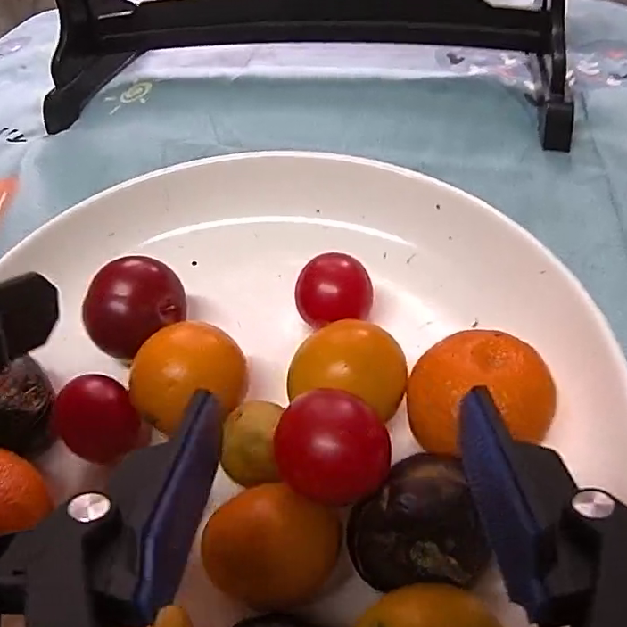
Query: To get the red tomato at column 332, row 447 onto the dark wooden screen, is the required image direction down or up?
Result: up
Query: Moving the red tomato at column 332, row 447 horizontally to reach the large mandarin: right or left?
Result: right
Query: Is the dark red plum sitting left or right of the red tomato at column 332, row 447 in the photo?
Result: left
